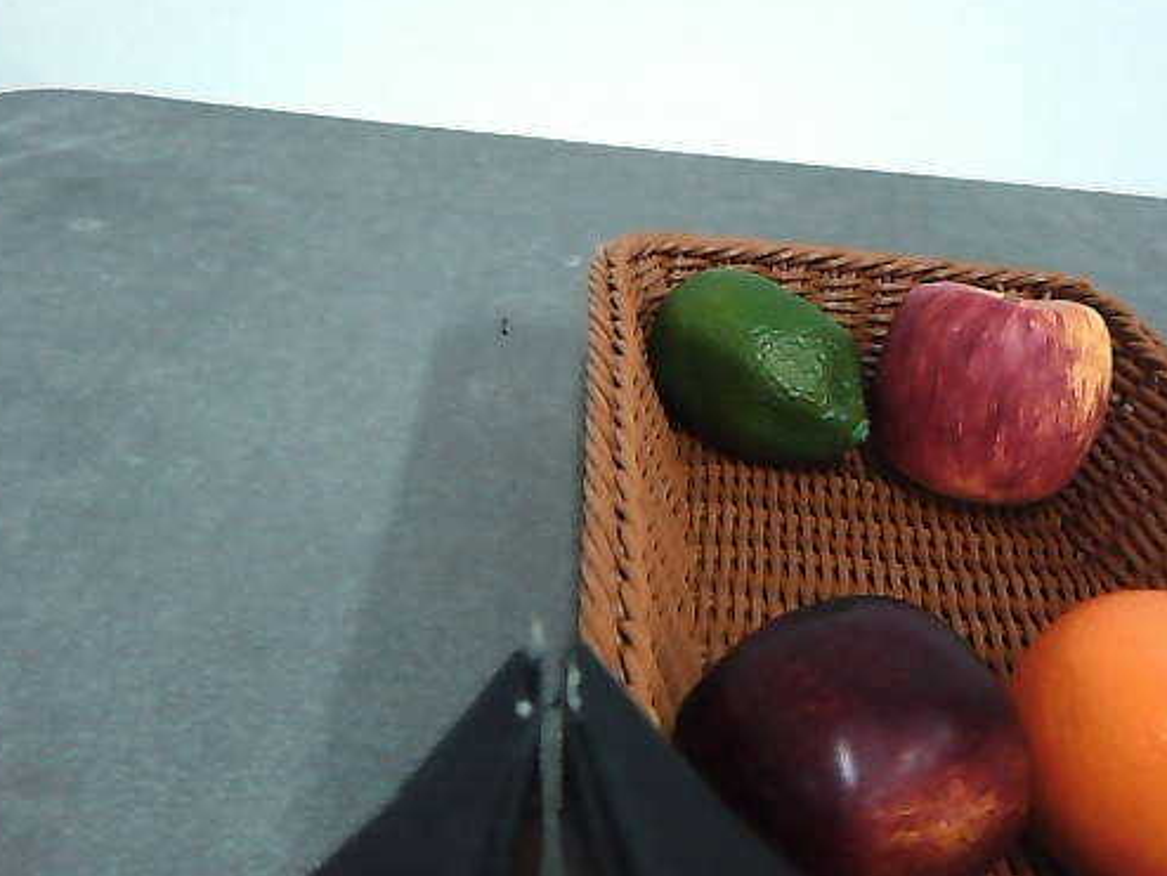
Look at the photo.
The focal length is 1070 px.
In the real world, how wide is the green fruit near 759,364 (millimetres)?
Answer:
Roughly 59 mm
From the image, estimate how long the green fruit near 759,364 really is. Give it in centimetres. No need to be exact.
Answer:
Roughly 8 cm
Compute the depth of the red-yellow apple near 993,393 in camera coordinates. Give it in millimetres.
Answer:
Roughly 328 mm
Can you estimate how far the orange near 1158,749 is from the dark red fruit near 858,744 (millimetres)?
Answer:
Roughly 61 mm
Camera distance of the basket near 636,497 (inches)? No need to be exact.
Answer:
Roughly 10 in
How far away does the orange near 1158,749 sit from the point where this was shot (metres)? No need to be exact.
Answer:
Roughly 0.21 m
